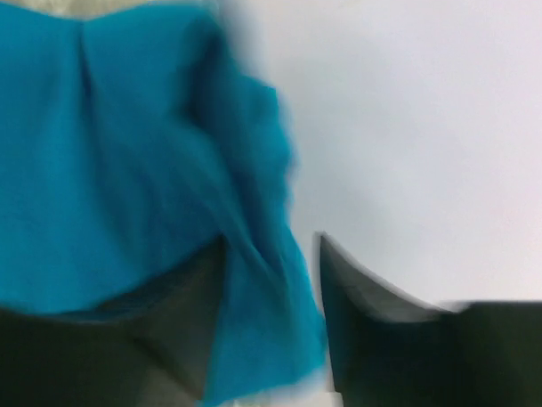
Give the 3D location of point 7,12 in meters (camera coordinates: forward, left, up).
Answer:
(0.159, 0.119, 0.086)

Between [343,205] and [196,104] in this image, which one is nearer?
[196,104]

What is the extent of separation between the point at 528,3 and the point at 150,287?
23.5cm

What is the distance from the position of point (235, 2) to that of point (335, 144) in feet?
0.499

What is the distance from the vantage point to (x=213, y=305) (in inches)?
4.98

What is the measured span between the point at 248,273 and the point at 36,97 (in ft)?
0.413

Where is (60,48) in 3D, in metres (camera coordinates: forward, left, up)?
(0.163, 0.097, 0.072)

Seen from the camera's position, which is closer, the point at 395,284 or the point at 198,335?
the point at 198,335

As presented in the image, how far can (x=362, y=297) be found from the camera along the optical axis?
8.1cm

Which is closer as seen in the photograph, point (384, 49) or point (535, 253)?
point (535, 253)

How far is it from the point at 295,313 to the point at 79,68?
149 mm

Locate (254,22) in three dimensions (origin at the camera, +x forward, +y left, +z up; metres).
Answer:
(0.297, 0.014, 0.155)

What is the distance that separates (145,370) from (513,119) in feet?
0.756

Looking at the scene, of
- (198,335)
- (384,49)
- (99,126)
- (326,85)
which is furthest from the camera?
(326,85)

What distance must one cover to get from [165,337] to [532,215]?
227 mm

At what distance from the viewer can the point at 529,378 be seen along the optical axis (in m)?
0.029

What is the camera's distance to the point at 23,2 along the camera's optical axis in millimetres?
176

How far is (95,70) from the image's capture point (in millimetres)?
162

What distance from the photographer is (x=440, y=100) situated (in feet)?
0.734

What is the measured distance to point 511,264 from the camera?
0.221m

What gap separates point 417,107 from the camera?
9.21 inches

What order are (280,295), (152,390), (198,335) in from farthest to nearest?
(280,295)
(198,335)
(152,390)

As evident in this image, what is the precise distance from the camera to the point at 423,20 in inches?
8.56
